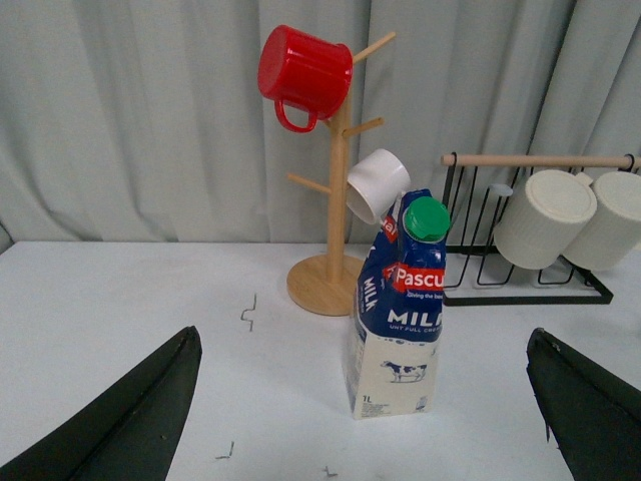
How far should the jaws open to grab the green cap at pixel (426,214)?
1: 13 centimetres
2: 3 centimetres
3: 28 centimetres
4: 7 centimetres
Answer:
2: 3 centimetres
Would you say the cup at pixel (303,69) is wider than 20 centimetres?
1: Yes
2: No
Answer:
2: No
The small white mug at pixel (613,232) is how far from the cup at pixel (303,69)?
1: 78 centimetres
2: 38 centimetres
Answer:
2: 38 centimetres
